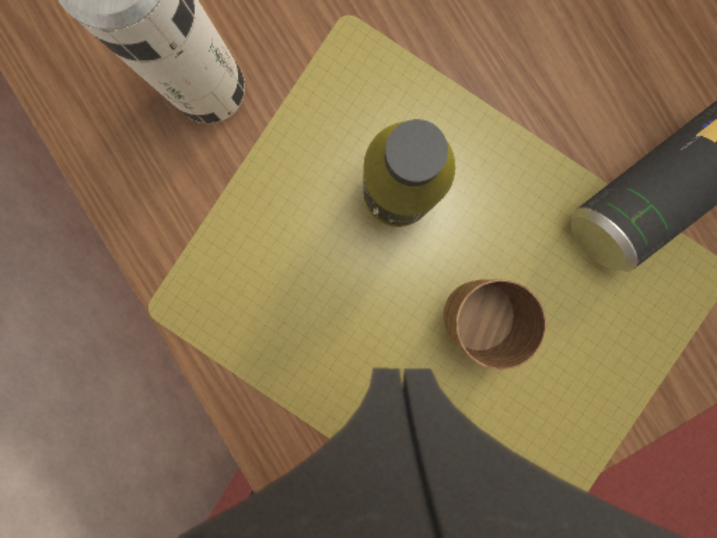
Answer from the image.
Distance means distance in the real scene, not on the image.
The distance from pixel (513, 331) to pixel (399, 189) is 0.148m.
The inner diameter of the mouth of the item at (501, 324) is 0.052m.
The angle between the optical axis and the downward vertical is 1°.
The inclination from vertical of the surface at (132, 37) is 0°.
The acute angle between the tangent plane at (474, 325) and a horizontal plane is 0°.
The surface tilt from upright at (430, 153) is 90°.
